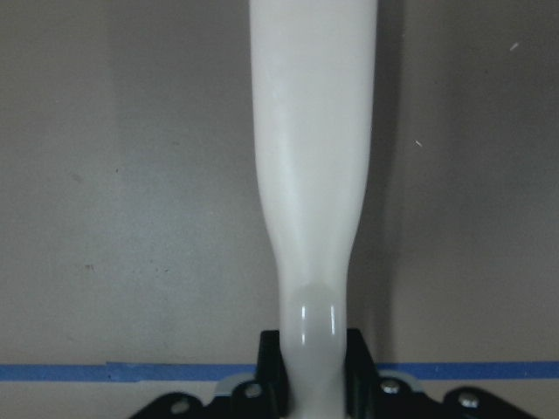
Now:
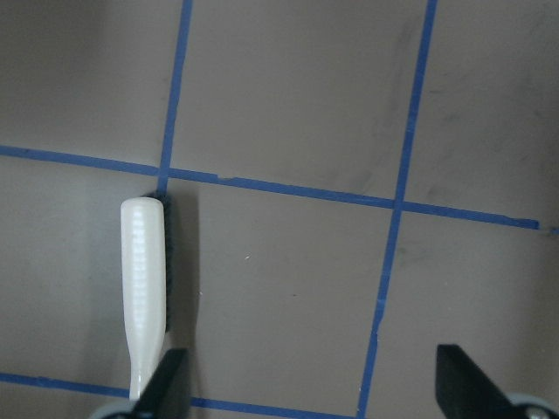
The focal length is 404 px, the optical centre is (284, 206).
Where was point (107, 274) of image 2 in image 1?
[210, 129]
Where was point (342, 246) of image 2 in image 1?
out of view
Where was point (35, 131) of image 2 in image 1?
out of view
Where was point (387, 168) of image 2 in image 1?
out of view
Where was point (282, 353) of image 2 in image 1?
out of view
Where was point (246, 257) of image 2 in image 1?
[512, 46]
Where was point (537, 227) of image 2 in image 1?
out of view
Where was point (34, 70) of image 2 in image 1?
out of view
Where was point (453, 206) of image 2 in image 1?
out of view
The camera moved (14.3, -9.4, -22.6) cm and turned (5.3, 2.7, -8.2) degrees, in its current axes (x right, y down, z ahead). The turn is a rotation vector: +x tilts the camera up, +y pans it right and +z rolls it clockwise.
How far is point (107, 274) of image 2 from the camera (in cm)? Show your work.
Match in image 1: (210, 129)
Lens distortion: small
Without the rotation = (210, 129) rotated by (-5.3, -2.7, 8.2) degrees = (200, 156)
Disparity in y = 156 - 274 = -118 px
Pixels from centre = 156 - 206 = -50 px
Depth = (focal length · move down - pixels from centre · move ahead) / disparity = (404 · (-9.4) - (-50) · (-22.6)) / (-118) = (-3797.6 - 1130) / (-118) = -4927.6 / (-118) = 41.8 cm
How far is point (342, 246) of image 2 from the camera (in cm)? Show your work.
Match in image 1: out of view, so can't triangulate
Estimated depth ≈ 42.2 cm
